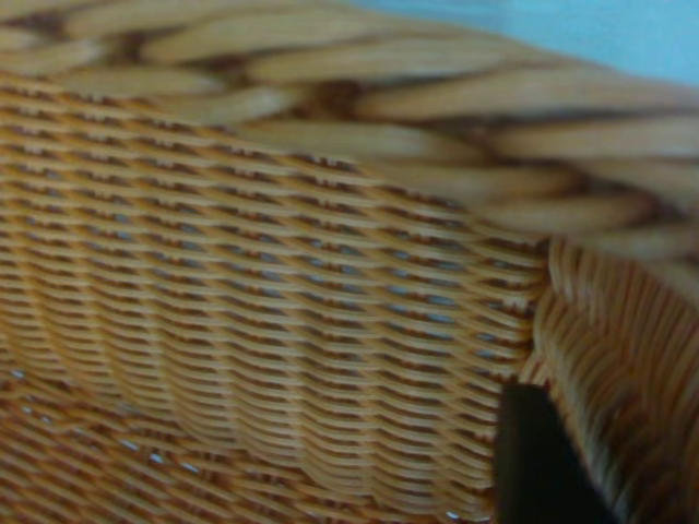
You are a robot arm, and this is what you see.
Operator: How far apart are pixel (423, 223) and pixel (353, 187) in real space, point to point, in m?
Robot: 0.019 meters
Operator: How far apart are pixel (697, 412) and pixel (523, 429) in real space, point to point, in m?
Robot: 0.025 meters
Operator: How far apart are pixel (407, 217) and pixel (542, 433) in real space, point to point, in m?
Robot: 0.068 meters
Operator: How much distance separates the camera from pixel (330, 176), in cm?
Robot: 16.1 centimeters
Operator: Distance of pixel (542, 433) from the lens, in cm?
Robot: 10.4 centimeters
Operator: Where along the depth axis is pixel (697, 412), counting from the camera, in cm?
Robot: 9.9 centimeters
